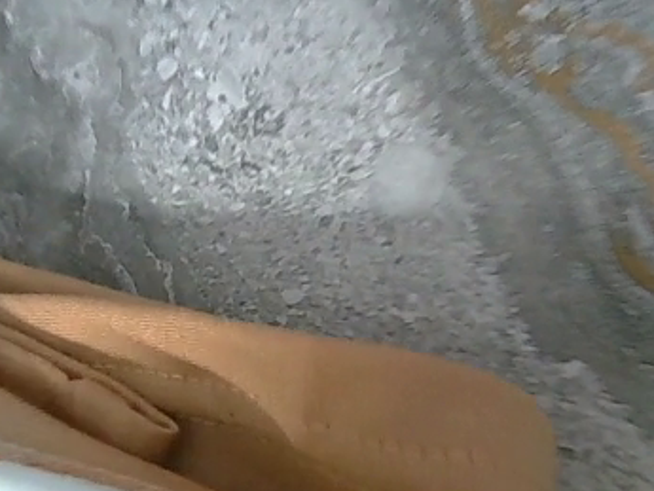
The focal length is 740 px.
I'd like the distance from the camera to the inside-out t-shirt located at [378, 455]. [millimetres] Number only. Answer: 96
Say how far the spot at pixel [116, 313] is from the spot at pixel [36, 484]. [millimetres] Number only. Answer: 28
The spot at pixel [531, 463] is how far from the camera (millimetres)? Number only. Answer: 94
